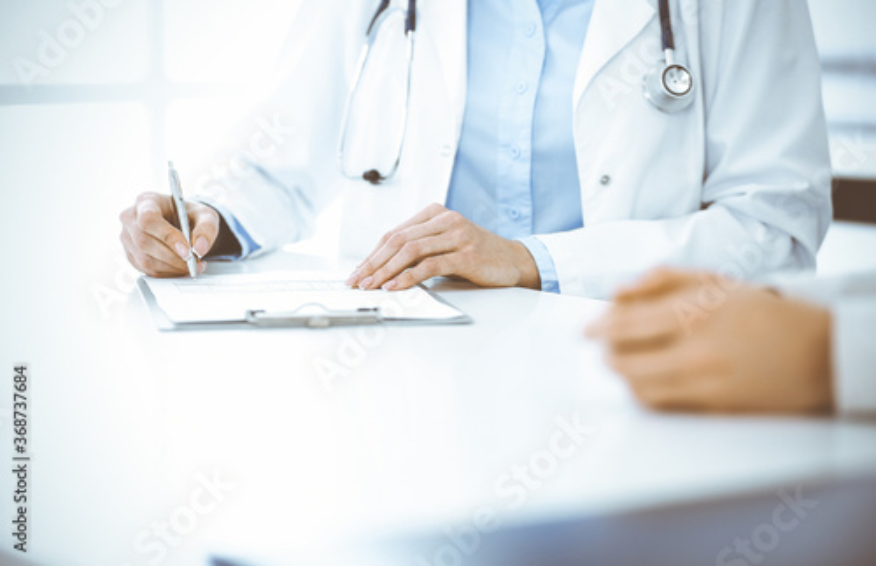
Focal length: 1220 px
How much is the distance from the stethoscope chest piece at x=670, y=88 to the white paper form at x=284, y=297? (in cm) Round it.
41 cm
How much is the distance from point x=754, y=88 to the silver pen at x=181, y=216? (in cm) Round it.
52 cm
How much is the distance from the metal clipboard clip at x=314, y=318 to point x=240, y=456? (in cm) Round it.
22 cm
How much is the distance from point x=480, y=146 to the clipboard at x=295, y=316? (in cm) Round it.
44 cm
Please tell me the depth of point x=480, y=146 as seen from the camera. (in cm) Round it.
121 cm
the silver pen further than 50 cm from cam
yes
